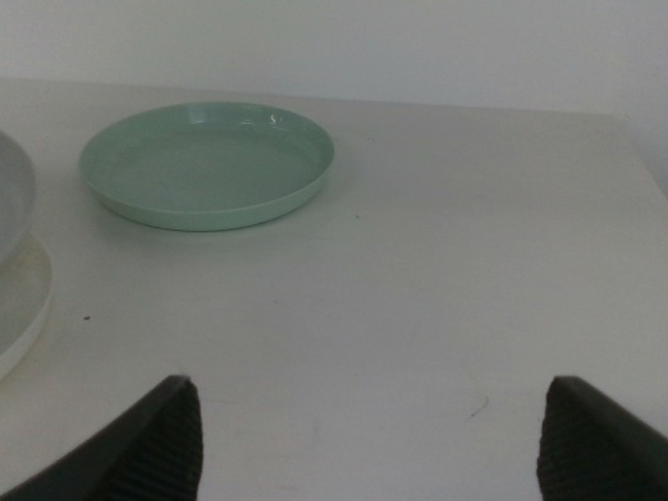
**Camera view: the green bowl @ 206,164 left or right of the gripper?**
left

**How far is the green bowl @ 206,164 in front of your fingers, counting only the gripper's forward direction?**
37.8 centimetres

